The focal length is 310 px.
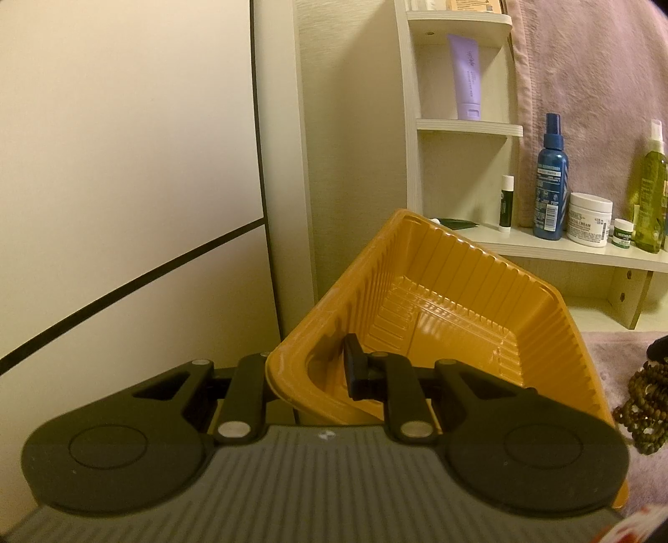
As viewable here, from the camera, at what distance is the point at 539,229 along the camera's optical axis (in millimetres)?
315

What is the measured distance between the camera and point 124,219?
231 mm

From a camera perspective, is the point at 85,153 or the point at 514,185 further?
the point at 514,185

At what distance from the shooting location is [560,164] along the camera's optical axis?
0.893 feet

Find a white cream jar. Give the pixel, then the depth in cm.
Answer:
(590, 219), 27.0 cm

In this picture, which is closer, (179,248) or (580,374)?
(580,374)

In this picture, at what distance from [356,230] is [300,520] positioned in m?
0.453

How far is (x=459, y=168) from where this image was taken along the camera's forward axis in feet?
1.232

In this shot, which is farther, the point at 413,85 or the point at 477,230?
the point at 477,230

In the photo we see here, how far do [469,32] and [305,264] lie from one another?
0.395m

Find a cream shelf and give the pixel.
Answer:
(585, 251)

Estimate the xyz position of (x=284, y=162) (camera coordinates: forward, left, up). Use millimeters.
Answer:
(416, 60, 145)

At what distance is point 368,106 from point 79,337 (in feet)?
1.440

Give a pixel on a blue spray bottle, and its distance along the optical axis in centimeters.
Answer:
(551,184), 28.6 centimeters

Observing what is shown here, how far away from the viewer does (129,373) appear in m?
0.241

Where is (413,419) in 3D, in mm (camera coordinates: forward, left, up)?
(63, -20, -35)

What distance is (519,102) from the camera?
0.300 meters

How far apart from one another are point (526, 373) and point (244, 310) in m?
0.356

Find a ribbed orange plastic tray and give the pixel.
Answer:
[451, 301]

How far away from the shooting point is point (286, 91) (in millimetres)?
375

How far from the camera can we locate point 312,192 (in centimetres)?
47.1
